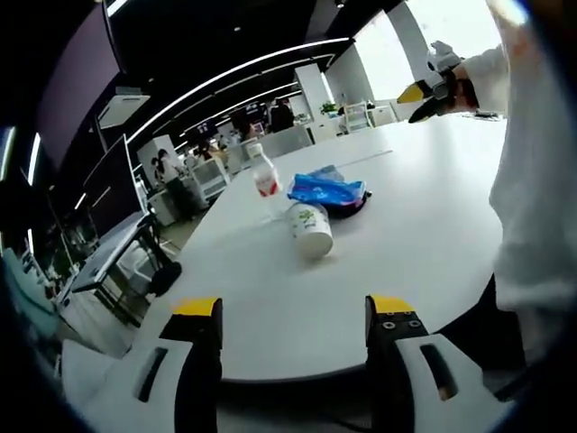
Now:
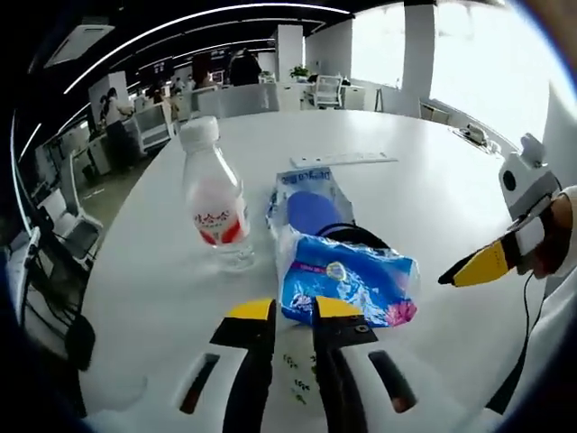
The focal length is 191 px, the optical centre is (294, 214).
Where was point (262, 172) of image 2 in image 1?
hidden
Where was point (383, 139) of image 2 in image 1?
[386, 141]
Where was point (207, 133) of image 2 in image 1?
[258, 147]
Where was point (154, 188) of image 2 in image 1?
[228, 203]
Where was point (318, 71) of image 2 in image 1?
[345, 103]
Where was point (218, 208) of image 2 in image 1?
[266, 177]
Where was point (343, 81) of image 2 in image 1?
[368, 105]
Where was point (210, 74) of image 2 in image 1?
[252, 126]
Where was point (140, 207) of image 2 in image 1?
[220, 213]
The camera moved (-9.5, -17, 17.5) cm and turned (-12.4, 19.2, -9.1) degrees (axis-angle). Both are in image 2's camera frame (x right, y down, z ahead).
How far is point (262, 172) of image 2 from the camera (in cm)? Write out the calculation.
Match in image 1: hidden, so can't triangulate
Depth ≈ 39.7 cm
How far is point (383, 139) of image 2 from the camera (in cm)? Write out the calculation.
Match in image 1: (386, 141)
Lens distortion: too large to triangulate
Depth ≈ 57.7 cm
